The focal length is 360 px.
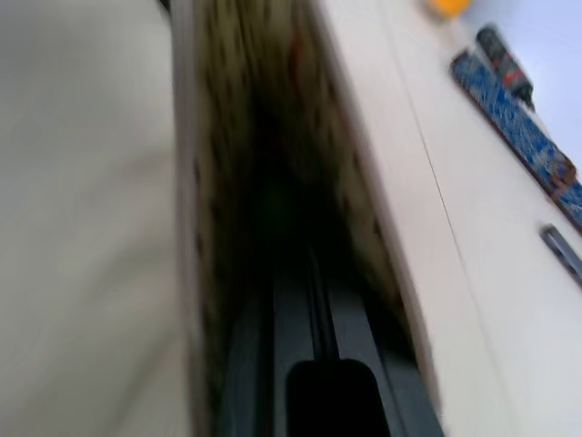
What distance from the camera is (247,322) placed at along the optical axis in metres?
0.062

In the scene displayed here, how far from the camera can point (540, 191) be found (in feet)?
1.462

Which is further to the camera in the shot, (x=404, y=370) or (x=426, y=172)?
(x=426, y=172)

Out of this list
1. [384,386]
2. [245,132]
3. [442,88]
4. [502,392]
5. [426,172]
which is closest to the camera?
[384,386]

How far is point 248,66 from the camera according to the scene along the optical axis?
0.106 m

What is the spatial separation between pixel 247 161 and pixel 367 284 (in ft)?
0.207

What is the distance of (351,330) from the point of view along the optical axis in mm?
61

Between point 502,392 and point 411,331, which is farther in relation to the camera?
point 502,392

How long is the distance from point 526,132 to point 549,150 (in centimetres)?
3.8

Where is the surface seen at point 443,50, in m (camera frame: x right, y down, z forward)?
(0.238, -0.255, 0.535)

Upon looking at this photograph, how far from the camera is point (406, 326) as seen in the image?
65mm

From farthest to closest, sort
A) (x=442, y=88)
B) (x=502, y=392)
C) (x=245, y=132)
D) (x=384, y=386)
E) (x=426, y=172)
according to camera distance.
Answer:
(x=442, y=88)
(x=426, y=172)
(x=502, y=392)
(x=245, y=132)
(x=384, y=386)

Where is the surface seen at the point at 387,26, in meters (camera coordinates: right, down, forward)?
(0.134, -0.252, 0.465)

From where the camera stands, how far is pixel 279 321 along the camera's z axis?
0.062 metres

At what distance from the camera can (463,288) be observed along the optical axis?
0.261 meters

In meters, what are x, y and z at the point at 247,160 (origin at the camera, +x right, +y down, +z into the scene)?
(-0.012, -0.019, 0.116)

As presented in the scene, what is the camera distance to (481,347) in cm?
24.0

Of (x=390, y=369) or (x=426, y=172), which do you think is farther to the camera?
(x=426, y=172)

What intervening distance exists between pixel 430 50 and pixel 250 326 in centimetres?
55.5

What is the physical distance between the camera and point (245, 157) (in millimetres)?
114

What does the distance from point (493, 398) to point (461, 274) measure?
8.4 cm

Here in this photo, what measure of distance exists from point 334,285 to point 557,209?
19.55 inches

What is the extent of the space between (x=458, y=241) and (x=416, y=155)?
0.088 metres
